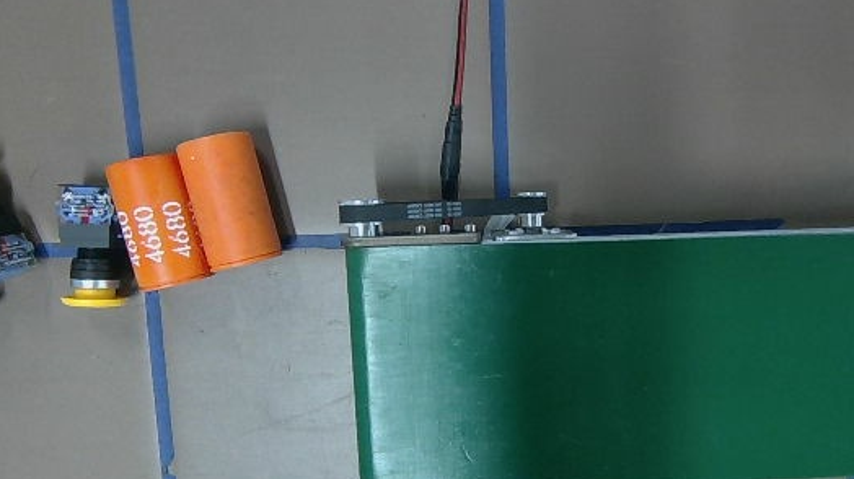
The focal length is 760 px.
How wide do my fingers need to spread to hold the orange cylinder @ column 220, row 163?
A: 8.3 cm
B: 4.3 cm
B
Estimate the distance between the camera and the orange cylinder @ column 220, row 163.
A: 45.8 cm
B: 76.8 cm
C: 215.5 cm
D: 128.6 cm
A
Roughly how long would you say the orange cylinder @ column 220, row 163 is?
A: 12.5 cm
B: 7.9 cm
B
